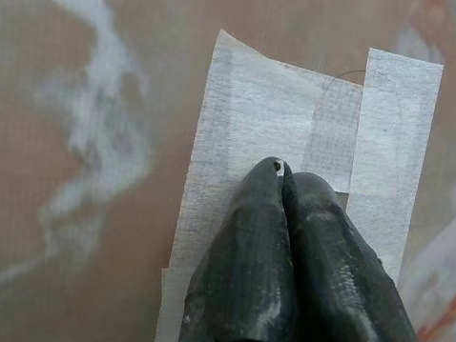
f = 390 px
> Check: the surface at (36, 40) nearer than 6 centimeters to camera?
No.
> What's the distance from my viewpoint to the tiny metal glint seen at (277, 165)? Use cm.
10 centimeters.
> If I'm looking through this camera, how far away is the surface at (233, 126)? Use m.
0.10 meters.
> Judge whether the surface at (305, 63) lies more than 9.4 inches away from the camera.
No.
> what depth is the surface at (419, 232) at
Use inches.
5 inches.
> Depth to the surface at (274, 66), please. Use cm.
10 centimeters.
